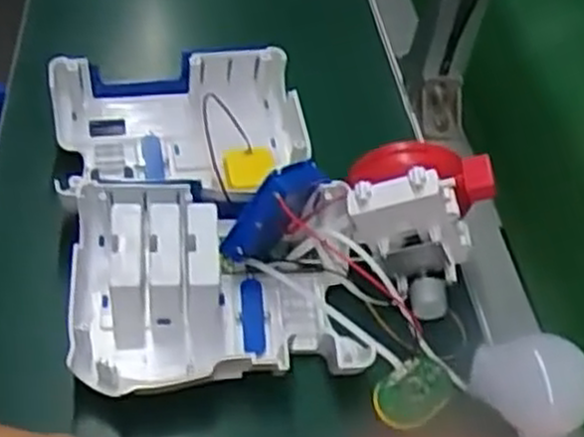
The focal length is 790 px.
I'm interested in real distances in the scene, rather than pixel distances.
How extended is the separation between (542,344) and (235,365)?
0.603 feet

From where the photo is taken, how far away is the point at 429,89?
0.671 meters

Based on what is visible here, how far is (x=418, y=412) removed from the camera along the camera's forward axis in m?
0.489

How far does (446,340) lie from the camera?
538 millimetres

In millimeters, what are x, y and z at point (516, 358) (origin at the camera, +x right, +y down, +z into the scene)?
(136, 85, 481)

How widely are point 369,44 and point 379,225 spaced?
0.759m

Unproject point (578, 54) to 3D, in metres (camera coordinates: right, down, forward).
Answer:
(0.340, -0.196, 0.948)

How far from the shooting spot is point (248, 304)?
541mm

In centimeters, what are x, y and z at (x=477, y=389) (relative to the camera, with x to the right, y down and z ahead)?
(11.6, 10.8, 49.8)

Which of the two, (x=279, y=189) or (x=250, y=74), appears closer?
(x=279, y=189)

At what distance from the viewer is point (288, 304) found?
20.54 inches

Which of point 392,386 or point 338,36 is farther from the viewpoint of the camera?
point 338,36

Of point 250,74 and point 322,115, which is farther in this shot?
point 322,115

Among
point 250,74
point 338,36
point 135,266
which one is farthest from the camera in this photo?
point 338,36

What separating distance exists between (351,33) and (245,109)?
2.100ft

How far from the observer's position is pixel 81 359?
457 mm

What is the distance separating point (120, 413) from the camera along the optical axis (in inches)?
19.81

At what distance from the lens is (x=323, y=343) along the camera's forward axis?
0.498 meters

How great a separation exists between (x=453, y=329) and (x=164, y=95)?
0.930 ft

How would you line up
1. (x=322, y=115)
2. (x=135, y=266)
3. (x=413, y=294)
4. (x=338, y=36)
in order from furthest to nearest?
(x=322, y=115)
(x=338, y=36)
(x=413, y=294)
(x=135, y=266)

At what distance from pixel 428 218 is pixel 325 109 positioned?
2.900 ft

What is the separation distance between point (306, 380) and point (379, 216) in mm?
116

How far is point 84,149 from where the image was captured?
59.6cm
